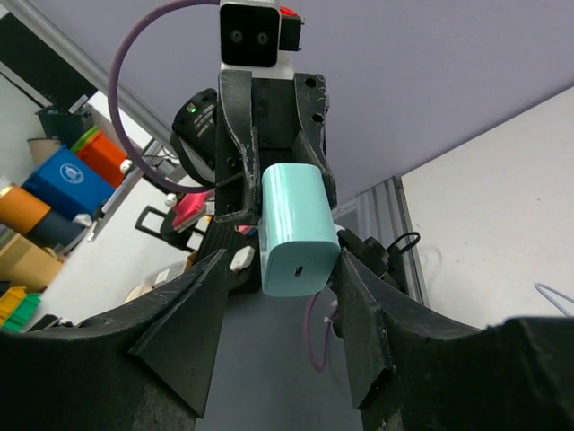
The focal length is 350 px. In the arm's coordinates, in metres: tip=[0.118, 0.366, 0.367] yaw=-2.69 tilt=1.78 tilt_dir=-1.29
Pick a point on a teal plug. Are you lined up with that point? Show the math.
Teal plug: pixel (298, 233)
Where the gripper would land if lowered straight down: (281, 257)
Gap right in the image ≈ 0.017 m
Gap up in the image ≈ -0.007 m, ignoring height (the point only appears above the landing spot because of the viewpoint)
Image right, in the arm's axes = (cos(yaw), sin(yaw)) = (cos(-2.69), sin(-2.69)) = (-0.900, -0.436)
Image up, in the arm's axes = (-sin(yaw), cos(yaw)) = (0.436, -0.900)
Move = gap right × image right + gap up × image up = 0.017 × (-0.900, -0.436) + (-0.007) × (0.436, -0.900) = (-0.018, -0.001) m
Target = tip + move = (0.118, 0.366) + (-0.018, -0.001) = (0.100, 0.365) m
Distance to move = √((-0.018)² + (-0.001)²) = 0.018 m
Lined up (within 0.02 m)? 0.018 < 0.02, so yes
